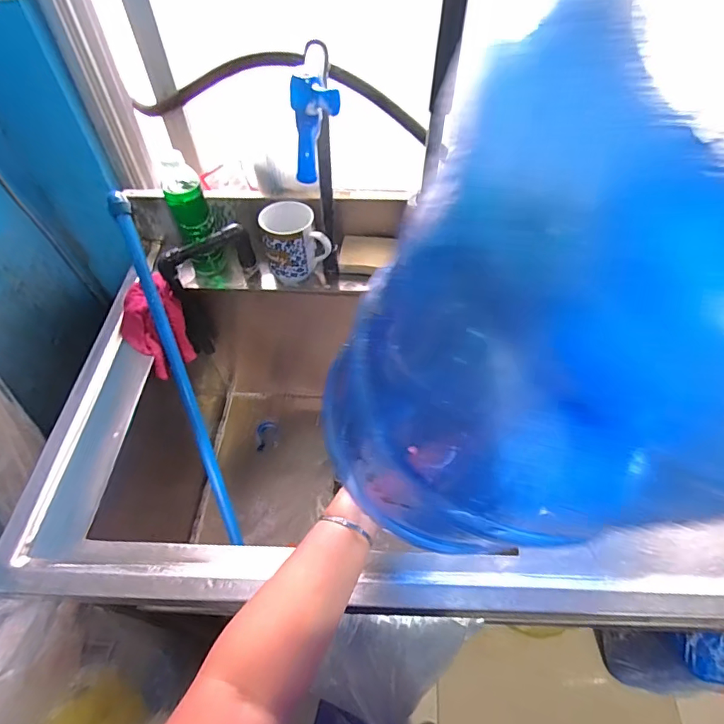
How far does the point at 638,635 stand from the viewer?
1029 millimetres

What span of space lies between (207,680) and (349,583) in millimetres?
134

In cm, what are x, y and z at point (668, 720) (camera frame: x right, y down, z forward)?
(76.9, 90.1, 113.3)

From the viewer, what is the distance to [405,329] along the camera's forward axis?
0.435m

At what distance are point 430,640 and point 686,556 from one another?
1.396 ft

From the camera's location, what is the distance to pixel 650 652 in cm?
98.7

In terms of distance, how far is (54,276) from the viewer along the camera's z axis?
0.857 m

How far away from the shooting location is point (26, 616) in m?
0.636

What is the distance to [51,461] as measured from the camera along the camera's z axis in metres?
0.607

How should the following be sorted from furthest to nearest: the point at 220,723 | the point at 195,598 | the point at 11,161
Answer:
the point at 11,161, the point at 195,598, the point at 220,723

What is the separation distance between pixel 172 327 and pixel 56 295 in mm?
328

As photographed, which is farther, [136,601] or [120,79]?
[120,79]

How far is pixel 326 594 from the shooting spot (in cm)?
39.7

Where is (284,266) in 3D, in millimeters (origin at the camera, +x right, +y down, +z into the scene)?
(-134, -165, 780)

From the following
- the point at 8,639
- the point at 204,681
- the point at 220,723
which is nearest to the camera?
the point at 220,723

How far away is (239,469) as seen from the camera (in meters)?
0.961

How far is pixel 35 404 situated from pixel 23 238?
29.6 centimetres

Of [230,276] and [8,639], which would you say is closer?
[8,639]

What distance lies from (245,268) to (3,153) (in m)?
0.421

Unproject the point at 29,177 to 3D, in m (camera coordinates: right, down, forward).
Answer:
(-0.575, -0.320, 0.781)

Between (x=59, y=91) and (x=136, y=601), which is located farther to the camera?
(x=59, y=91)

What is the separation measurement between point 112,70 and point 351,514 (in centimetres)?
81.4

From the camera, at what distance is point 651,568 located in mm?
520
